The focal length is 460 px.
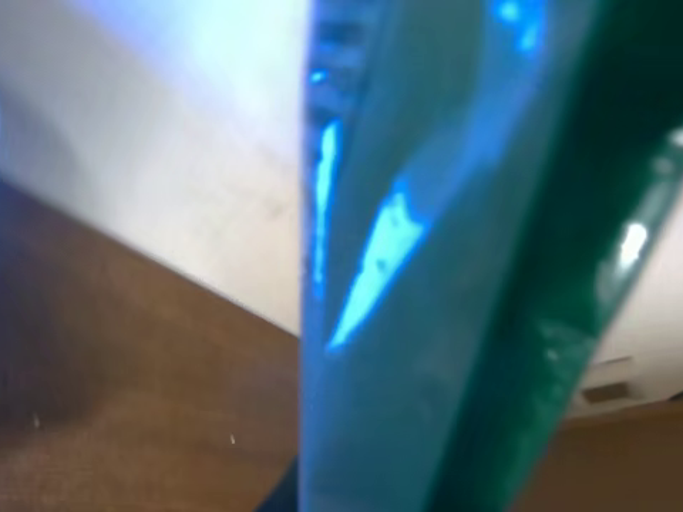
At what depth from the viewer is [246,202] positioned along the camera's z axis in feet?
0.910

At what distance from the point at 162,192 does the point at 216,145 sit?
52 millimetres

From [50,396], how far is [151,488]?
0.255 ft

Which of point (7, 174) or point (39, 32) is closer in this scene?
point (39, 32)

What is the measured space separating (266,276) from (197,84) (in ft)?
0.542

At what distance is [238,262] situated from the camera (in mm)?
329

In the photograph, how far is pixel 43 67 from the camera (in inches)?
7.95

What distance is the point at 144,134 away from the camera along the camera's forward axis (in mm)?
234

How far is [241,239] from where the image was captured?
1.012 feet

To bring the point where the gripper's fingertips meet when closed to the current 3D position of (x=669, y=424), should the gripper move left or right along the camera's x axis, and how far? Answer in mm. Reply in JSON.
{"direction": "right", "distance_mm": 404}

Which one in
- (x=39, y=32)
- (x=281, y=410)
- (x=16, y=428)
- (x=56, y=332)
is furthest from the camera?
(x=281, y=410)

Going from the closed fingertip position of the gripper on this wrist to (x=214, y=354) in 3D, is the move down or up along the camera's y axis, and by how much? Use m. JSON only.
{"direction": "down", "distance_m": 0.037}

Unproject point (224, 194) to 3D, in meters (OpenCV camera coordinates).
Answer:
(-0.068, -0.036, 0.271)

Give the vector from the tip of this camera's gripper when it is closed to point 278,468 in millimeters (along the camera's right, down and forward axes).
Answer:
(-52, 128, 260)

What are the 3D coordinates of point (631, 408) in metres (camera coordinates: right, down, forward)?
(0.386, 0.204, 0.595)

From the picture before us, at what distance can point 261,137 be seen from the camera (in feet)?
0.777

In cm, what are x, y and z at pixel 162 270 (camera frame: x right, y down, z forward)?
(-12.2, 1.0, 32.2)

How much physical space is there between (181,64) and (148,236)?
0.443 ft

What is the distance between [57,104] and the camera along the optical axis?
0.714ft

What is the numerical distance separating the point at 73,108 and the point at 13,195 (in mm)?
68

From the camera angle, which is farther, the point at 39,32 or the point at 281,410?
the point at 281,410

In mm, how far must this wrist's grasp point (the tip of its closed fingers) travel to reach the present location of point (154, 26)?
176

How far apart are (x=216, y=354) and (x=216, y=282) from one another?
5.3 cm

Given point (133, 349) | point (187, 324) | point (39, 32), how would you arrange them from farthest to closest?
1. point (187, 324)
2. point (133, 349)
3. point (39, 32)

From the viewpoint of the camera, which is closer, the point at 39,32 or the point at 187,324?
the point at 39,32

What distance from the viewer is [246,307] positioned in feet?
1.262

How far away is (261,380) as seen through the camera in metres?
0.371
